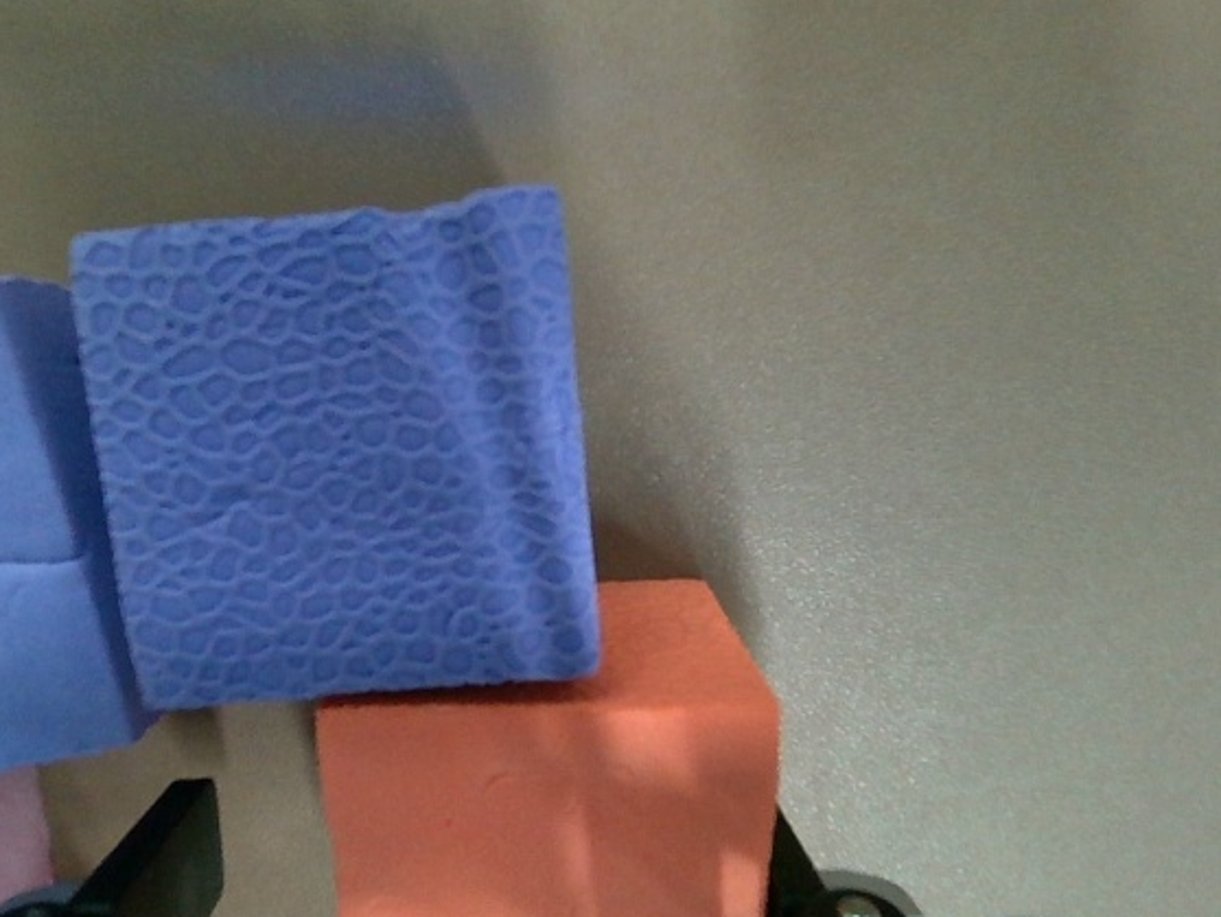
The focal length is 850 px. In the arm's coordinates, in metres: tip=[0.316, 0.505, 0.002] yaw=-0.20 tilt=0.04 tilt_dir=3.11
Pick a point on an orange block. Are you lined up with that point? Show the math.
Orange block: pixel (548, 843)
Spot straight below the gripper: (470, 788)
Gap right in the image ≈ 0.015 m
Gap up in the image ≈ 0.019 m (measured in the arm's xy plane; from this camera angle, the point appears below the landing spot)
Image right, in the arm's axes = (cos(yaw), sin(yaw)) = (cos(-0.20), sin(-0.20)) = (0.980, -0.199)
Image up, in the arm's axes = (-sin(yaw), cos(yaw)) = (0.199, 0.980)
Move = gap right × image right + gap up × image up = 0.015 × (0.980, -0.199) + 0.019 × (0.199, 0.980) = (0.018, 0.016) m
New position = tip + move = (0.316, 0.505) + (0.018, 0.016) = (0.334, 0.521) m
Distance to move = √(0.018² + 0.016²) = 0.024 m
Lined up (within 0.02 m)? 0.024 ≥ 0.02, so no
